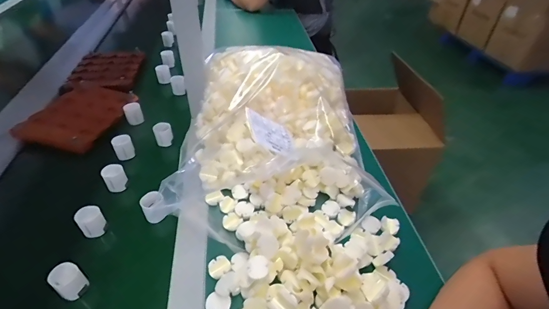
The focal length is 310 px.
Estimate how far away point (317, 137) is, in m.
0.451
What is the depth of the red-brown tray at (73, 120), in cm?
63.4
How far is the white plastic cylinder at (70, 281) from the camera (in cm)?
36.4
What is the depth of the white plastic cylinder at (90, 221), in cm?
42.9
